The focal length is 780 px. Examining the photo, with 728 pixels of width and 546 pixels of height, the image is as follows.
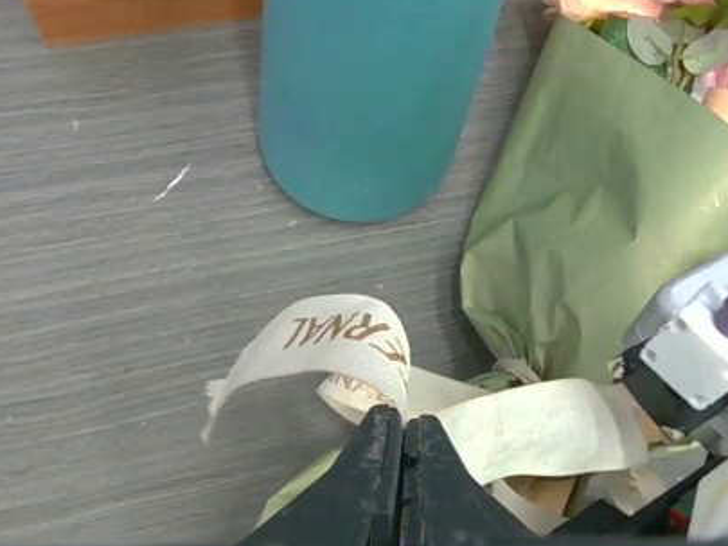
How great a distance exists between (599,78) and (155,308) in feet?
0.757

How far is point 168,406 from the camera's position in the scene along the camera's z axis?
35.9 cm

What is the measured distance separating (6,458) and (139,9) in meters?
0.222

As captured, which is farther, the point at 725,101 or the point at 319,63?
the point at 725,101

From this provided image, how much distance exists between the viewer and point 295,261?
388 mm

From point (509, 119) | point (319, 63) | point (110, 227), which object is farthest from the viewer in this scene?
point (509, 119)

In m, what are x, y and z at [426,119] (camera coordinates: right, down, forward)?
(0.026, -0.061, 0.316)

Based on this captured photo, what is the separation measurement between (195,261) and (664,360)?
10.08 inches

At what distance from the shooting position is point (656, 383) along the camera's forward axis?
0.181 metres

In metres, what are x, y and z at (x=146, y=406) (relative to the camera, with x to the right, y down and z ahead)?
(-0.099, 0.062, 0.358)

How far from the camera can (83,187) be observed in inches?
15.25

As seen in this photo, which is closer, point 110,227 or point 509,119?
point 110,227

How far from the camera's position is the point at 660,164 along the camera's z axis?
1.023 feet

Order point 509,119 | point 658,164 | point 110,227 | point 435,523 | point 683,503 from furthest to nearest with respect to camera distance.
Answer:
point 509,119, point 110,227, point 658,164, point 683,503, point 435,523

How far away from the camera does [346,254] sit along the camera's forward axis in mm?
392

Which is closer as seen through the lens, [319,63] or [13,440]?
[319,63]

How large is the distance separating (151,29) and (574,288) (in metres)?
0.254

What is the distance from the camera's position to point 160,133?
15.77 inches

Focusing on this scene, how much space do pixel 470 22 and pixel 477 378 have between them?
0.172 metres

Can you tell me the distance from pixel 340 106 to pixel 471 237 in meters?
0.118

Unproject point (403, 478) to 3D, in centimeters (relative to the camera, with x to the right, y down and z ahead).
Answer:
(0.6, 3.0, 11.0)

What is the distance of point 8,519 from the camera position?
1.102ft

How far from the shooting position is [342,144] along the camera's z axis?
325mm
